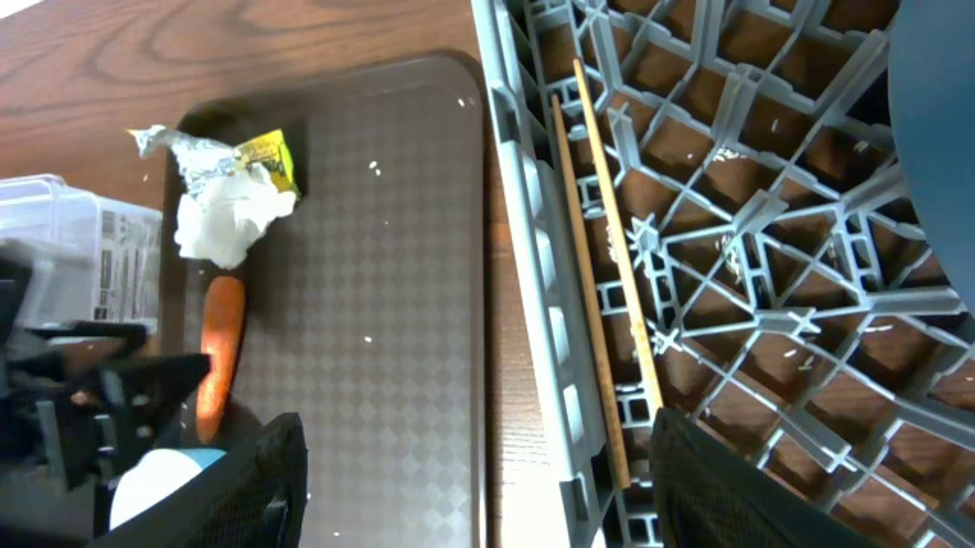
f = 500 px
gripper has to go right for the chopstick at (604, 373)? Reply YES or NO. YES
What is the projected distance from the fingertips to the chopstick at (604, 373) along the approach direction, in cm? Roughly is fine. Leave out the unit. 17
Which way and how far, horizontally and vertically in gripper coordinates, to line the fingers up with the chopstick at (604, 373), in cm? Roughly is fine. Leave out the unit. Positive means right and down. 7, 10
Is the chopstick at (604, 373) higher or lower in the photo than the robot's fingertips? higher
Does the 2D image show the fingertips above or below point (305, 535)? above
